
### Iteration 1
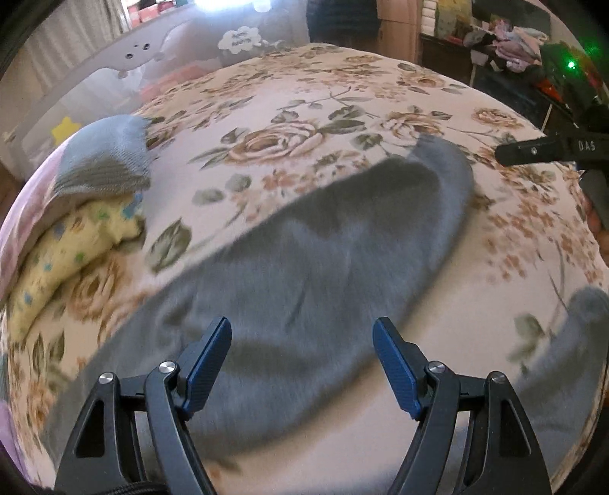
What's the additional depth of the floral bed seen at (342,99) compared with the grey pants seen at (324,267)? 0.20 m
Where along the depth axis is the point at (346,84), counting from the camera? 0.48 m
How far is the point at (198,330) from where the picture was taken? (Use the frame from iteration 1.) 0.21 m
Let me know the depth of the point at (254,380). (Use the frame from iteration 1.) 0.18 m

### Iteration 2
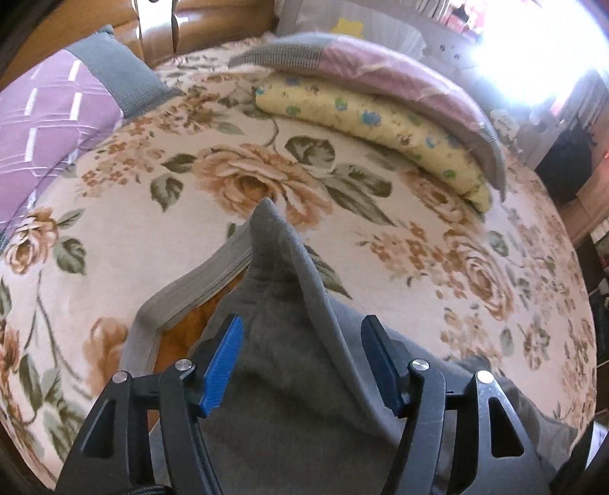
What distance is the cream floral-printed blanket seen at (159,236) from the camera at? 0.21 m
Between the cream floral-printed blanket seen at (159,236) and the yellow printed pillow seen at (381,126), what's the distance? 0.35 m
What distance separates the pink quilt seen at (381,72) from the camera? 0.27 m

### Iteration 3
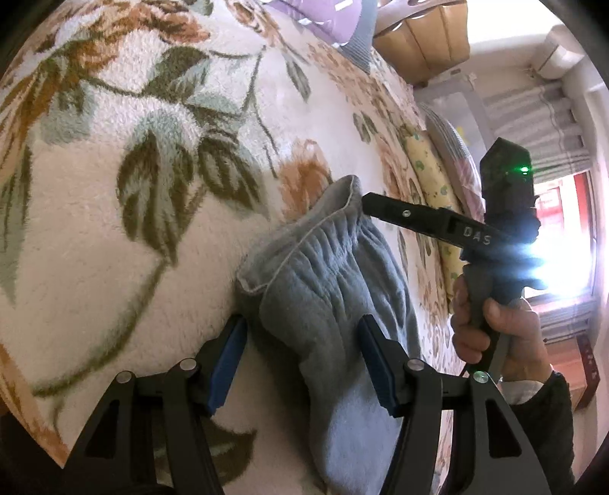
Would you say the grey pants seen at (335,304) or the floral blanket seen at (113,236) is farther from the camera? the grey pants

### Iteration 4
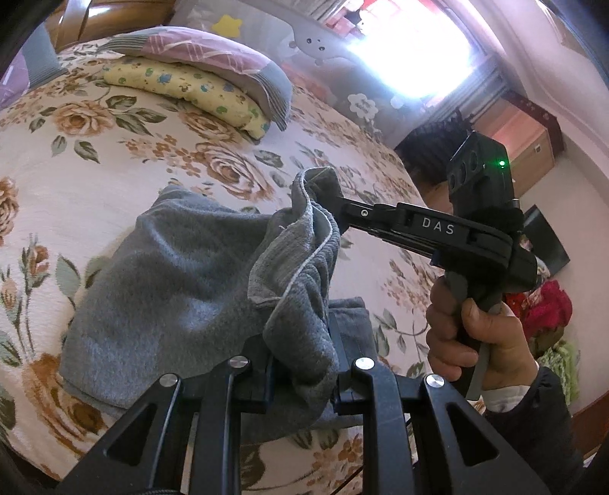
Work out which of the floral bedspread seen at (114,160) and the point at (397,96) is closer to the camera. the floral bedspread seen at (114,160)
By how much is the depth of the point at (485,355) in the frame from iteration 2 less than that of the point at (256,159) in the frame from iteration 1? 0.11 m
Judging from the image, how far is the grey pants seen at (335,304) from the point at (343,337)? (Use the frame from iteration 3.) 0.02 m
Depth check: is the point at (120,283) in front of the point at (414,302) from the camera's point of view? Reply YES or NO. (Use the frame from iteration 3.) YES
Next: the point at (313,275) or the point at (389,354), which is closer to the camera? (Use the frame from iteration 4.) the point at (313,275)
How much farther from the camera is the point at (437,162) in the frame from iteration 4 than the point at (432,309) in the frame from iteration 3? 1.51 m
